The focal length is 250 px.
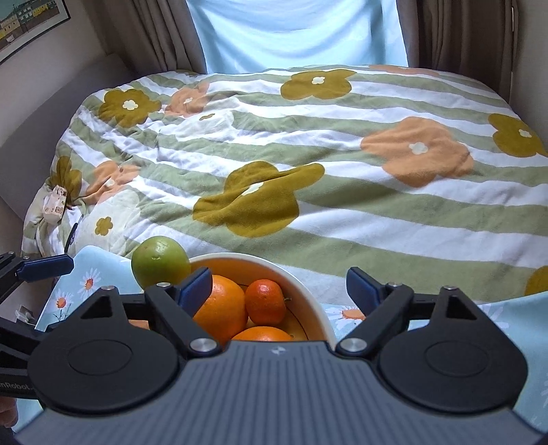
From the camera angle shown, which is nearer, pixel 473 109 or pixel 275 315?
pixel 275 315

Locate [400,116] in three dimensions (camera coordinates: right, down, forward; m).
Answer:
(0.354, -0.267, 0.635)

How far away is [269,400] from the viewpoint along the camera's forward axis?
0.131 ft

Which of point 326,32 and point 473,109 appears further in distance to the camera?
point 326,32

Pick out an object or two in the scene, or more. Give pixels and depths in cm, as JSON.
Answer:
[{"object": "green apple", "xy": [159, 262], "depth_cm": 18.5}]

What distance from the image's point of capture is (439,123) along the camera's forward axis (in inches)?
22.87

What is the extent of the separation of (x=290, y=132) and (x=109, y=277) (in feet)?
1.947

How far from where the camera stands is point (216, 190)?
0.636 m

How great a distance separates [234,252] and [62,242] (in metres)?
0.709

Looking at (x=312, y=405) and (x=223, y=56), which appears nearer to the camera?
(x=312, y=405)

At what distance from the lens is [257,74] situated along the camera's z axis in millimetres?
994

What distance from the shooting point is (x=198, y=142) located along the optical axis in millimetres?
797

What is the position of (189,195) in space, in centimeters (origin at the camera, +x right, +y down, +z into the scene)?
(-23.0, -3.8, 64.3)

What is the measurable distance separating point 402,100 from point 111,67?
5.156ft

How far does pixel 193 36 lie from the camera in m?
1.167

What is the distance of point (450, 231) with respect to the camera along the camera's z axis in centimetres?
39.7

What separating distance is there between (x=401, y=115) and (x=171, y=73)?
1.244m

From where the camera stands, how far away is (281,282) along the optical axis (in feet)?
0.652
